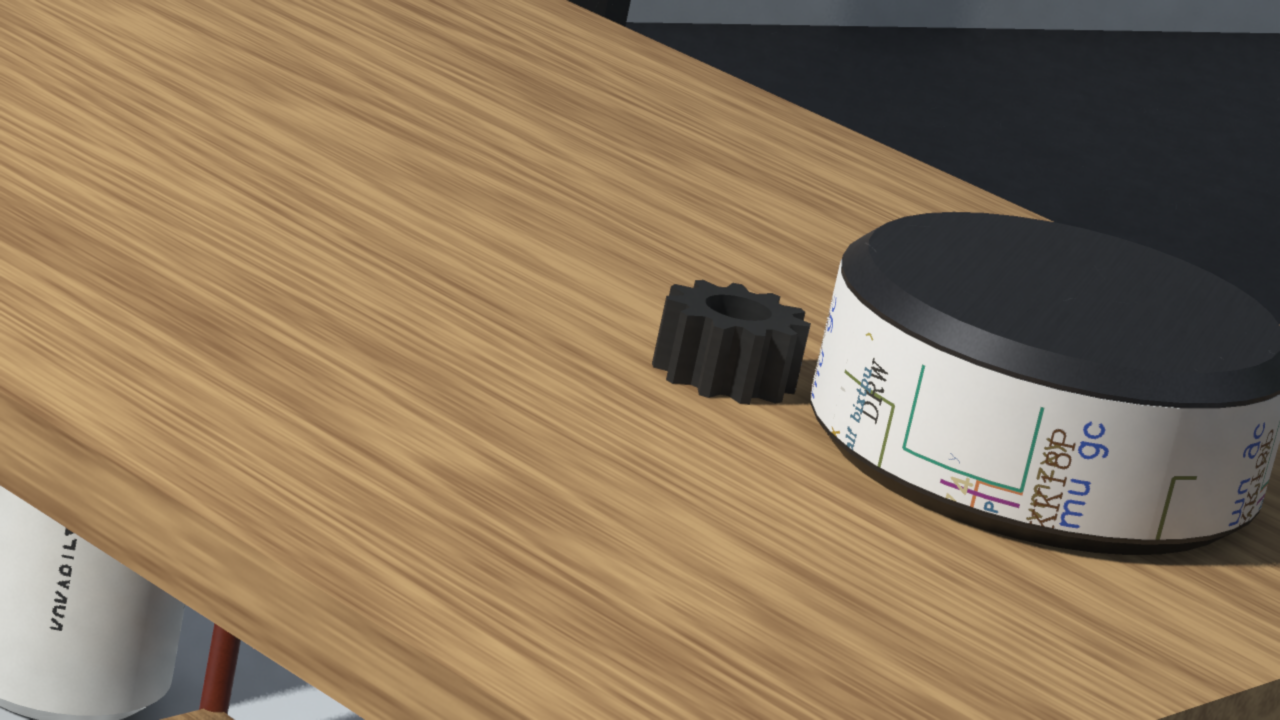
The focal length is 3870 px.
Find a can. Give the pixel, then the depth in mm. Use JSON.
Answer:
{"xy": [1051, 383], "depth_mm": 663}

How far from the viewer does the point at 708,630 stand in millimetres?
614

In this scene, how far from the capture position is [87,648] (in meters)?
1.070

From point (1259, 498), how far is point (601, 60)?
261mm

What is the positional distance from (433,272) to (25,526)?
1.131 feet

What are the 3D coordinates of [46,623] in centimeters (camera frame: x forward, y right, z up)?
(106.6, -16.4, -7.3)

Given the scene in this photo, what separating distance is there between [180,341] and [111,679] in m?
0.407

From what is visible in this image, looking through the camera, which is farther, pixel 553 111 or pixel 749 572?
pixel 553 111

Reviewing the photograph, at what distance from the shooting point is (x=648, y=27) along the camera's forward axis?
519.9 centimetres

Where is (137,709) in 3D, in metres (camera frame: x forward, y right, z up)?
(1.088, -0.141, -0.098)

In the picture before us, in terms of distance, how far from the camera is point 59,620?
1066mm

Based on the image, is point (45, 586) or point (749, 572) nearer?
point (749, 572)

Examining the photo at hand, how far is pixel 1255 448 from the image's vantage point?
0.683 m

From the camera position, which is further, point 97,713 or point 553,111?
point 97,713

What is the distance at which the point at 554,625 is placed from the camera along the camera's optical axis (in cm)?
60.4

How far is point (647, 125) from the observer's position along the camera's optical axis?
0.866 m

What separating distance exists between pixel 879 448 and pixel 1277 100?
491.6cm

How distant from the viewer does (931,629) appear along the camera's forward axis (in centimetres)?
63.2
